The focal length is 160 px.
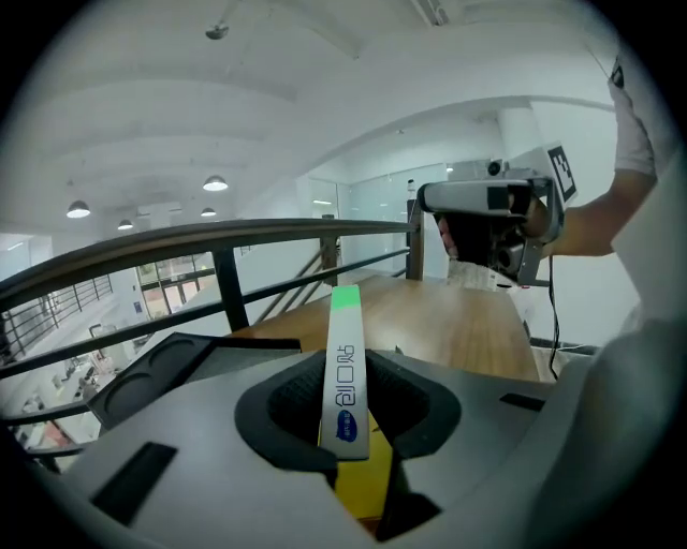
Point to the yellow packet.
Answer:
[360, 488]

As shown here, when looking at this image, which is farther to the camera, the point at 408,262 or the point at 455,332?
the point at 408,262

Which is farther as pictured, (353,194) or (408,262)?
(353,194)

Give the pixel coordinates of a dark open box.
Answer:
(161, 369)

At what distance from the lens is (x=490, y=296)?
1.384 feet

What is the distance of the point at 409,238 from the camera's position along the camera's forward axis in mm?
1396

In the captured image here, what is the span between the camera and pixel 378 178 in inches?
162.84

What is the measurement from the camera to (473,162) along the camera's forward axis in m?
2.605

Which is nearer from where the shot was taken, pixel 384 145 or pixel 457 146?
pixel 457 146

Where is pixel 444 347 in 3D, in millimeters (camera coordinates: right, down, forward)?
(188, 137, 261)

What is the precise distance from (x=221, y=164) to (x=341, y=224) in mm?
5992

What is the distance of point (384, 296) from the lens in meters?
0.534

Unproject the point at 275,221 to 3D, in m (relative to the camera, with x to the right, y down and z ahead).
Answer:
(-0.203, -0.158, 0.444)

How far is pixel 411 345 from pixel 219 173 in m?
6.936

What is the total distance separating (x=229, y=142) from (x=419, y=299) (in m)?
5.497

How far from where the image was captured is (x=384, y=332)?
0.339 m

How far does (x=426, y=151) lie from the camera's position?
3091 mm

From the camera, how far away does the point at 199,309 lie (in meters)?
0.333

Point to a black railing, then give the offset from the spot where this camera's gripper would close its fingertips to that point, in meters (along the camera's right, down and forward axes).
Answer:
[214, 241], offset (-0.334, -0.137, 0.230)

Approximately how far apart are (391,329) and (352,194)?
528.0 centimetres
